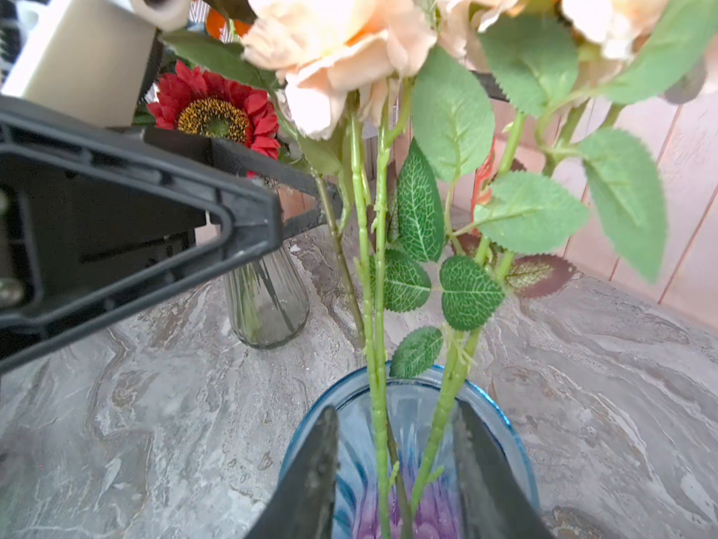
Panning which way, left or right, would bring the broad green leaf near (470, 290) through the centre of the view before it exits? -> Right
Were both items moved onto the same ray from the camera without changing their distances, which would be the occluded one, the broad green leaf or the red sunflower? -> The red sunflower
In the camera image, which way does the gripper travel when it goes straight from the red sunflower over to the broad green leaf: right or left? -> Right
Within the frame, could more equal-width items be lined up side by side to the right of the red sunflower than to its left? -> Yes
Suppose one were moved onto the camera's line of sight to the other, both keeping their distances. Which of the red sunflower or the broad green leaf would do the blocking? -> The broad green leaf
